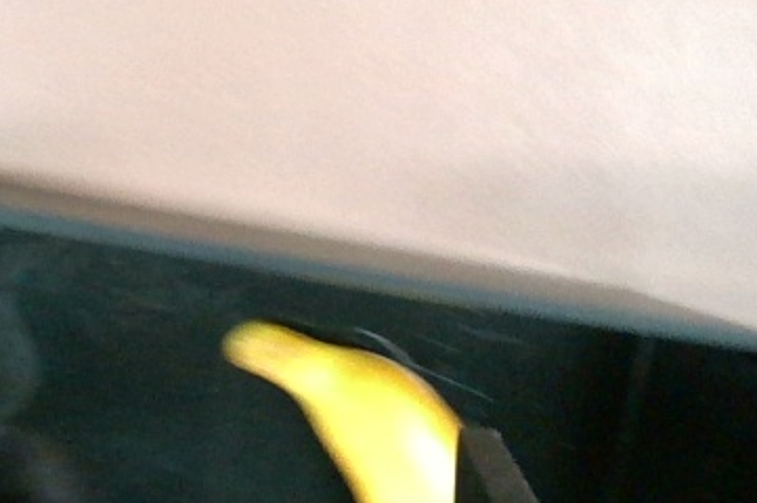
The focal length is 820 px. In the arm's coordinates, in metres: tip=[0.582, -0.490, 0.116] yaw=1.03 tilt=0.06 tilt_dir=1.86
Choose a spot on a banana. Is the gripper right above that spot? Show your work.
Banana: at (382, 424)
Spot straight below the gripper: (224, 331)
Offset right in the image ≈ 0.050 m
Offset up in the image ≈ -0.025 m
Image right, in the arm's axes = (cos(yaw), sin(yaw)) = (cos(1.03), sin(1.03)) = (0.515, 0.857)
Image up, in the arm's axes = (-sin(yaw), cos(yaw)) = (-0.857, 0.515)
Move = offset right × image right + offset up × image up = 0.050 × (0.515, 0.857) + (-0.025) × (-0.857, 0.515) = (0.047, 0.030) m
Target = tip + move = (0.582, -0.490) + (0.047, 0.030) = (0.629, -0.460) m
Distance to move = √(0.047² + 0.030²) = 0.056 m
Lined up (within 0.02 m)? 0.056 ≥ 0.02, so no
